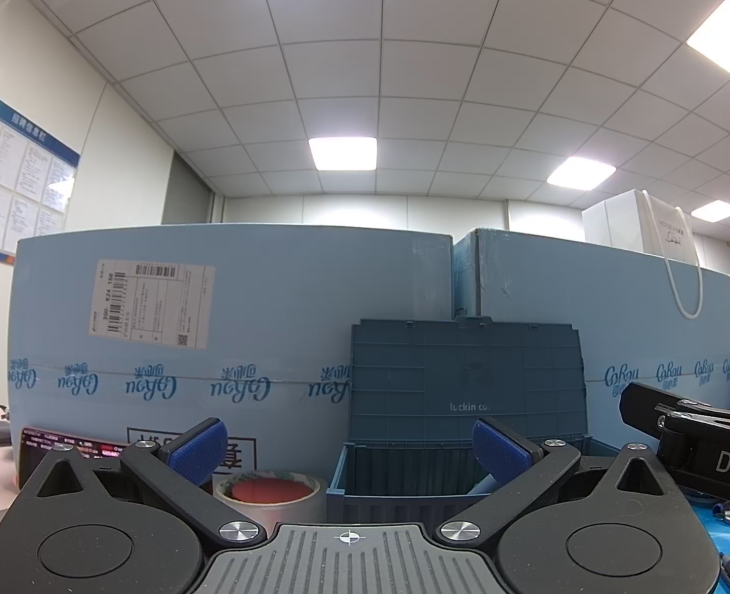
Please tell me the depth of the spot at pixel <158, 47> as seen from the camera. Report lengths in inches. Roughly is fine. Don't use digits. Sixty-seven inches.
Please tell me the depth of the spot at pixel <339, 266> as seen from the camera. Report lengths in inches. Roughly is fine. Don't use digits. Thirteen inches.
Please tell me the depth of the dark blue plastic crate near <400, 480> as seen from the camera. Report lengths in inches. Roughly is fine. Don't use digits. Ten inches.
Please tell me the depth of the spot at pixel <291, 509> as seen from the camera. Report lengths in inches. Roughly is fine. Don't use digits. Nine inches.
